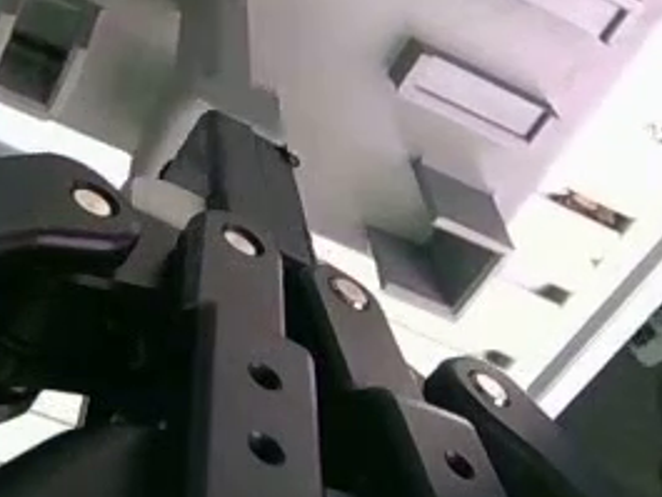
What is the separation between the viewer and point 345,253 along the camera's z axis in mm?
407

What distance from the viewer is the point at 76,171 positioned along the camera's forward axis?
119 mm

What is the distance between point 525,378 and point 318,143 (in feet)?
0.511

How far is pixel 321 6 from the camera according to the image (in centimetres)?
34.5

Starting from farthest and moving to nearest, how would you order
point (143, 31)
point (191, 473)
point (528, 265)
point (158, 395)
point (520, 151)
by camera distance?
point (528, 265) → point (520, 151) → point (143, 31) → point (158, 395) → point (191, 473)

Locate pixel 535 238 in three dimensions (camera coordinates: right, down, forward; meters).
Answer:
(0.081, -0.004, 0.418)

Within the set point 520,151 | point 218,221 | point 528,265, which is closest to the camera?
point 218,221

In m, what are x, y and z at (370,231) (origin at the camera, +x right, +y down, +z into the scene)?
(0.015, -0.007, 0.398)

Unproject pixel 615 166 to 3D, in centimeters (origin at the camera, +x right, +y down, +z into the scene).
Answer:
(10.8, -3.2, 40.3)

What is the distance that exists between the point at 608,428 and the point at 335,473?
1.614m

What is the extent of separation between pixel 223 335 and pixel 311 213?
294mm

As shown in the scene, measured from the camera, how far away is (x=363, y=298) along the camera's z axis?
13.2 centimetres

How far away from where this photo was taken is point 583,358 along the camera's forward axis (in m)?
0.456

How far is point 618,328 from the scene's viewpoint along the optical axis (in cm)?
44.8

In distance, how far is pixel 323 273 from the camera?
0.436ft

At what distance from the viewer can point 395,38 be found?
0.354 metres

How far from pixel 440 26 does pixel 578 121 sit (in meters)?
0.066

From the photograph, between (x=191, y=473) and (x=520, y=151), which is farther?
(x=520, y=151)

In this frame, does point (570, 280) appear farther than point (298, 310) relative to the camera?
Yes

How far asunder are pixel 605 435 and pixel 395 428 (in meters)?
1.632

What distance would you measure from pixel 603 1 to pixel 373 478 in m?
0.281

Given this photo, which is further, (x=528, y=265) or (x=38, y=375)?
(x=528, y=265)

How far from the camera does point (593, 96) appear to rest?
0.377 metres
